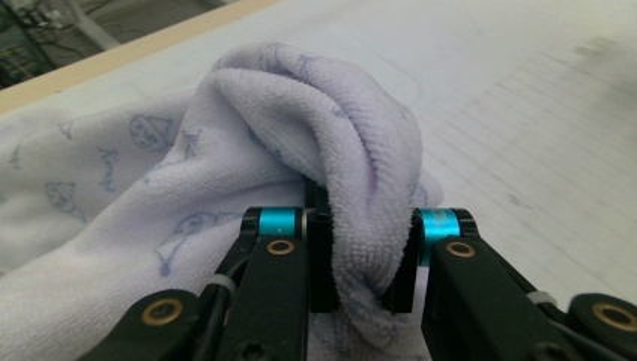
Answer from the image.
What's the range from the camera to the spot at pixel (544, 242)?
A: 301 mm
B: 212 mm
C: 428 mm
-> B
What is the distance between the camera and the spot at pixel (431, 103)?
A: 587 mm
B: 292 mm
-> B
Report the point-to-point distance between the spot at pixel (544, 242) and the spot at pixel (362, 282).
A: 369 mm
B: 184 mm
C: 741 mm
-> B
